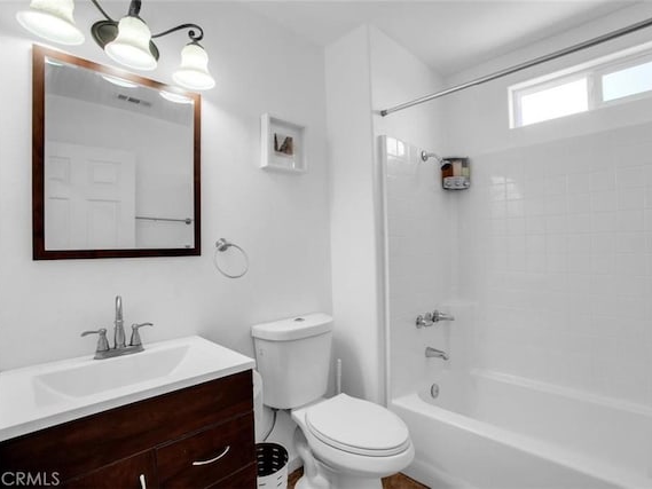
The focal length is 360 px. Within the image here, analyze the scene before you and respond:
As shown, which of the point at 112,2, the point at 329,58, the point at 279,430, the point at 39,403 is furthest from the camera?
the point at 329,58

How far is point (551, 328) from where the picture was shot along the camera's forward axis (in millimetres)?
2215

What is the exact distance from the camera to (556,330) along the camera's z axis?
2.20m

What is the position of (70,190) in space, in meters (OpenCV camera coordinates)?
(-0.93, -0.20, 1.37)

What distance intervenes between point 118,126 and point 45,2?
43cm

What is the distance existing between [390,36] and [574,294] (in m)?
1.94

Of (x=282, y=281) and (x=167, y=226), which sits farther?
(x=282, y=281)

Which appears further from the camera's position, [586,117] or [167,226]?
[586,117]

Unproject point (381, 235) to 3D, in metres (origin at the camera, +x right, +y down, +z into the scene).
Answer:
(0.32, -0.05, 2.09)

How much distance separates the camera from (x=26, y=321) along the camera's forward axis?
1.29 metres

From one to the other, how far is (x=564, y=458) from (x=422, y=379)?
34.8 inches

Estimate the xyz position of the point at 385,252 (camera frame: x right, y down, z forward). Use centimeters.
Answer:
(35, 5, 207)

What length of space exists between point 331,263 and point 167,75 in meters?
1.31

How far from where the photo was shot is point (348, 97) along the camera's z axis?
2174 mm

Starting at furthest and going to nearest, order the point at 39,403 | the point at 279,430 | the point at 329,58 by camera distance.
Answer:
the point at 329,58 → the point at 279,430 → the point at 39,403

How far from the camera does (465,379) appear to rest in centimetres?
247

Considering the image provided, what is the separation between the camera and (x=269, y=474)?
1.67 m

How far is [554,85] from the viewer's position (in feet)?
7.69

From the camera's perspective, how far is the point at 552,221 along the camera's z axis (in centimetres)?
222

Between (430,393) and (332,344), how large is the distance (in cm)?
69

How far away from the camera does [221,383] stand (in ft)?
4.07

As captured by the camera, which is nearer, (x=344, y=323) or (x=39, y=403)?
(x=39, y=403)

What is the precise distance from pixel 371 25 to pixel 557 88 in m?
1.31
